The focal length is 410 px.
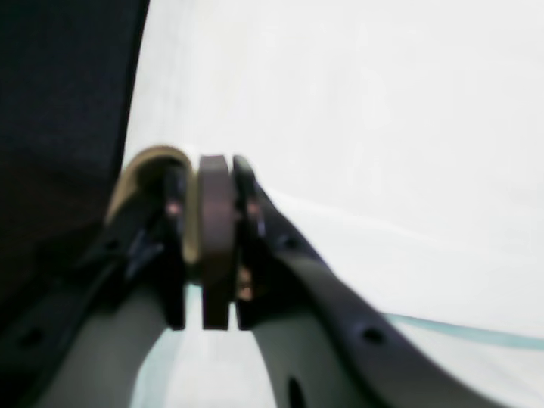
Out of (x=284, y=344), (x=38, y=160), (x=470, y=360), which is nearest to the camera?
(x=284, y=344)

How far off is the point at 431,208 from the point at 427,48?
100 mm

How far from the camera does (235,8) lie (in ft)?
0.70

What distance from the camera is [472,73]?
26.8 centimetres

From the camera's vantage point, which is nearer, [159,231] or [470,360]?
[159,231]

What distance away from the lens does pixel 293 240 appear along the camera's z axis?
3.57 inches

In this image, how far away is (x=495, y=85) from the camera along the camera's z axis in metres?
0.27

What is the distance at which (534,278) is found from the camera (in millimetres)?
242

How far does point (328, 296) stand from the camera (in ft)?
0.24

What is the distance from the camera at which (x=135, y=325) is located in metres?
0.08

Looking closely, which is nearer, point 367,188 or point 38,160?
point 38,160

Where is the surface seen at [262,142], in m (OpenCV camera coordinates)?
(-0.005, -0.029, 0.198)

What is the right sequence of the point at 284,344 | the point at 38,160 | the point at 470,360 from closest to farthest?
the point at 284,344 → the point at 38,160 → the point at 470,360

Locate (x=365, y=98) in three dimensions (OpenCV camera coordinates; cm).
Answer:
(4.9, -5.7, 23.1)

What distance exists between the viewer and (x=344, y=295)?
0.246 ft

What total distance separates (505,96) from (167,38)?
0.21 meters

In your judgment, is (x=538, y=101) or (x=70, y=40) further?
(x=538, y=101)

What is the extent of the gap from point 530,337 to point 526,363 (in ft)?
0.04

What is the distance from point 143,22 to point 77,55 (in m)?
0.04

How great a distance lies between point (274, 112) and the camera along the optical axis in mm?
205

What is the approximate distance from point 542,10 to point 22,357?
0.38 meters

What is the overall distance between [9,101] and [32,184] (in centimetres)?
3.8

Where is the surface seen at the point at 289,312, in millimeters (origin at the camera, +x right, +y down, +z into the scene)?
(3, 21, 80)
